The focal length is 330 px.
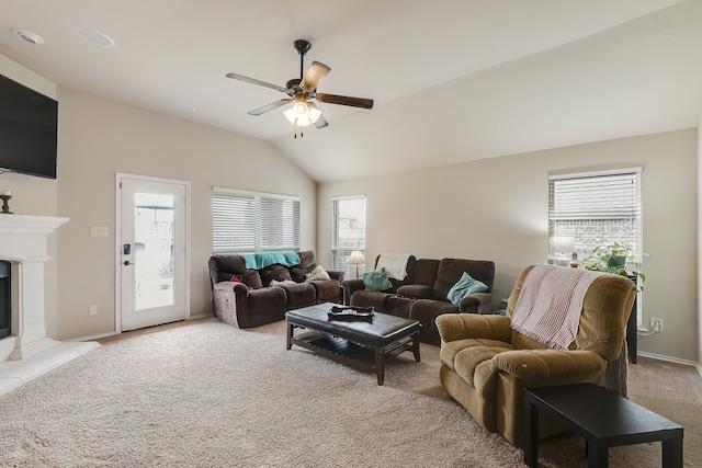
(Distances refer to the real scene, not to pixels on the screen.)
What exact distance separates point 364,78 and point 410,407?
3191 mm

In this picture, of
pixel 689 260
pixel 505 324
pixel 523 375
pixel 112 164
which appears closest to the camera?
pixel 523 375

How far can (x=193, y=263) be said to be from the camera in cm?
502

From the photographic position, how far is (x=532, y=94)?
139 inches

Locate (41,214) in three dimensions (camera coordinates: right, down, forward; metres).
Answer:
(-3.37, -0.21, 3.57)

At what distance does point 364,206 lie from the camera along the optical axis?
6254 millimetres

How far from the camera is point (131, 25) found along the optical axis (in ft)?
8.74

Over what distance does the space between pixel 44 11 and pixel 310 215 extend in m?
4.85

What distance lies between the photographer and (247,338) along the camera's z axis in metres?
4.10

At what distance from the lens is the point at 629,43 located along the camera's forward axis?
2.73 metres

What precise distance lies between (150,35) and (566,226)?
4.90 metres

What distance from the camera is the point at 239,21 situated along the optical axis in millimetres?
2602

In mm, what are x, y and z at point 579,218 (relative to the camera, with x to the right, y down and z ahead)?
(2822, -190, 4047)

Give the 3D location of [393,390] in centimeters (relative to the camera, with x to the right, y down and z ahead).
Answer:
(35, 131, 274)

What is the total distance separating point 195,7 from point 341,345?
3188 mm

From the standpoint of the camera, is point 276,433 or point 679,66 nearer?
point 276,433

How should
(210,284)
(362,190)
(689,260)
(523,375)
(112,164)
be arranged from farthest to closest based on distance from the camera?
(362,190)
(210,284)
(112,164)
(689,260)
(523,375)

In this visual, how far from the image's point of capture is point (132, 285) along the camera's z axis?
4363 millimetres

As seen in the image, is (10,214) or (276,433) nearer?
(276,433)

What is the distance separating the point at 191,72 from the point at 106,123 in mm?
1602

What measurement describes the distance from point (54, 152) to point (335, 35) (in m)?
3.29

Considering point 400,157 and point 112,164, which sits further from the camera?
point 400,157

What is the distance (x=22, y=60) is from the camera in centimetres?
326
